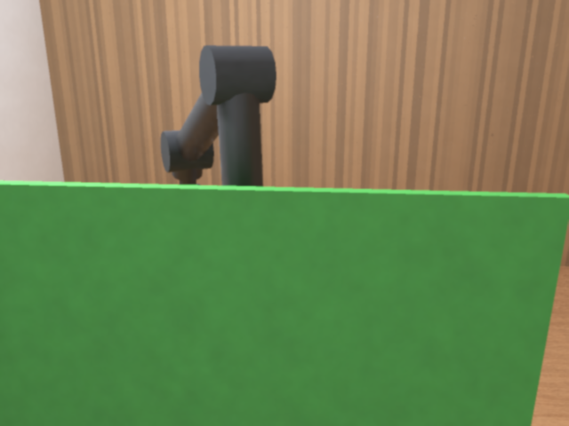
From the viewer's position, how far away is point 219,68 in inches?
32.42

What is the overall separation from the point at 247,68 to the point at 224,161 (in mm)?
172

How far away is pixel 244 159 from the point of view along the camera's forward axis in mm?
888

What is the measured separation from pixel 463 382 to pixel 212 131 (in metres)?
0.676

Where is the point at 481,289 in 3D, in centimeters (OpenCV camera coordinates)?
(27.9, 10.9, 69.0)

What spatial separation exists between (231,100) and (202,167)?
408 millimetres

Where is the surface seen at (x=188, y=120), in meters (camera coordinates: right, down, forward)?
(-0.212, -0.204, 1.071)

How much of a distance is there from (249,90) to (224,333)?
1.371ft

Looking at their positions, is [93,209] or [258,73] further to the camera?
[258,73]

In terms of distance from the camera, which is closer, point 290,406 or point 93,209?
point 93,209

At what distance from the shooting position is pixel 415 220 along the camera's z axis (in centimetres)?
66.9

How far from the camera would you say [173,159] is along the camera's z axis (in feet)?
3.908

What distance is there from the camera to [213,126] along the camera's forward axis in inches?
39.85

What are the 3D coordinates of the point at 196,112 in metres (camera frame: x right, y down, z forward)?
(-0.183, -0.209, 1.008)

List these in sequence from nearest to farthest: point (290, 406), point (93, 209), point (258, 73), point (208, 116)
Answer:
1. point (93, 209)
2. point (290, 406)
3. point (258, 73)
4. point (208, 116)

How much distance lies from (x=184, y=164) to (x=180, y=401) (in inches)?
23.72

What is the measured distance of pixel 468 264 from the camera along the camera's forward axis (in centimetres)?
68.1

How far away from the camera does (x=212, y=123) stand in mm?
1002

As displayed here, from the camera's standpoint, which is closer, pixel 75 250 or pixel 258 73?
pixel 75 250

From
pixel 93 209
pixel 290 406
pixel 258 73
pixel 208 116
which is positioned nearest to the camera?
pixel 93 209

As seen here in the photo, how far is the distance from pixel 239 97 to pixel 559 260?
22.22 inches

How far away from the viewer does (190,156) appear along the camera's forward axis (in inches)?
46.60

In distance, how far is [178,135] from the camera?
116.3cm
